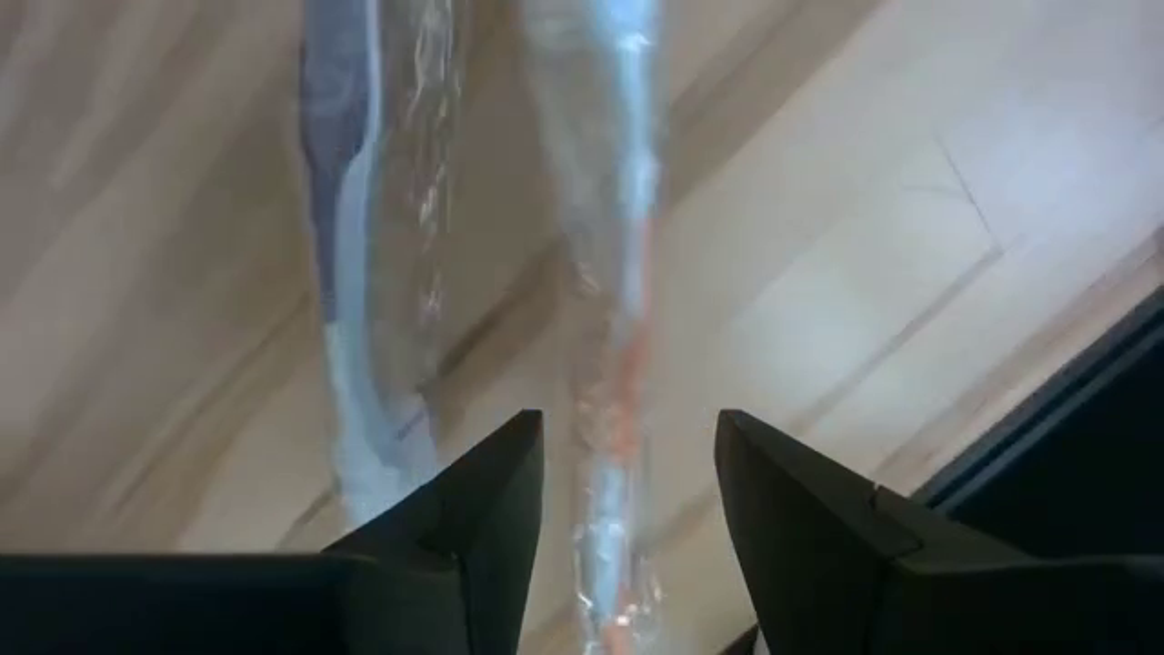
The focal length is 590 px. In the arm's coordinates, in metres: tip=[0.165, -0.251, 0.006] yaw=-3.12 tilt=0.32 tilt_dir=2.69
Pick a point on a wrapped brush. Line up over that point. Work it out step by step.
Wrapped brush: pixel (601, 312)
Spot straight below the gripper: (608, 383)
Error right in the picture ≈ -0.002 m
Error up in the picture ≈ 0.017 m
Picture right, in the arm's axes = (cos(yaw), sin(yaw)) = (cos(-3.12), sin(-3.12)) = (-1.000, -0.022)
Picture up, in the arm's axes = (-sin(yaw), cos(yaw)) = (0.022, -1.000)
Move = error right × picture right + error up × picture up = -0.002 × (-1.000, -0.022) + 0.017 × (0.022, -1.000) = (0.002, -0.017) m
Target = tip + move = (0.165, -0.251) + (0.002, -0.017) = (0.167, -0.268) m
Length of the move = √(0.002² + (-0.017)²) = 0.017 m
Lined up before the move (within 0.02 m)? 0.017 < 0.02, so yes
